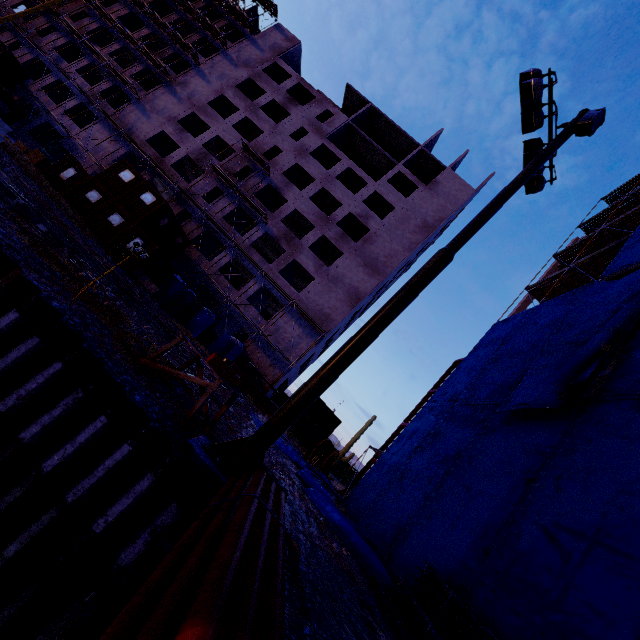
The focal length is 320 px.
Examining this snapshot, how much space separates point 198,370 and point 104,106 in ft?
135

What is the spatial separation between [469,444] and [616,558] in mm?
7024

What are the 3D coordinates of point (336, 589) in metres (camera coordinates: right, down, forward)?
(0.28, 4.56, 5.41)

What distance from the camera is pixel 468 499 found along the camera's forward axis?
403 inches

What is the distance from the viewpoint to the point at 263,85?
36688mm

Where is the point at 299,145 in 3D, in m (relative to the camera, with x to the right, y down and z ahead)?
(-2.24, -19.05, 34.94)

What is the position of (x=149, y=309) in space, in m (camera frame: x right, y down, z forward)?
(-8.98, -0.55, 16.86)

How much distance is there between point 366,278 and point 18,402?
29.0 meters

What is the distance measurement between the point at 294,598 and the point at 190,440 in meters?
2.39

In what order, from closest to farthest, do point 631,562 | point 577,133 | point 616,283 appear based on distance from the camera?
point 631,562
point 577,133
point 616,283

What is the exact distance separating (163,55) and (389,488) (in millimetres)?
48447

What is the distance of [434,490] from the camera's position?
1216 cm

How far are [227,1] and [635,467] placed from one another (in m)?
54.1

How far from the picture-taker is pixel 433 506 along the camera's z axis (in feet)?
37.4

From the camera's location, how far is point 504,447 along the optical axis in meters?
10.9

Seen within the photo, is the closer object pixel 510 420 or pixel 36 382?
pixel 36 382

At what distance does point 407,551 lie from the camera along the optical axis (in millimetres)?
10578

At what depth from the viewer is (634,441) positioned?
7305 mm

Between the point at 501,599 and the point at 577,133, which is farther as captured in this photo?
the point at 577,133

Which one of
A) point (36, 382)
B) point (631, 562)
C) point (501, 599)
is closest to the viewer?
point (36, 382)

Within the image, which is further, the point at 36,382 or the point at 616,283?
the point at 616,283

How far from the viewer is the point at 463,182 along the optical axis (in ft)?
117

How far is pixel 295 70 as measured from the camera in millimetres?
41781
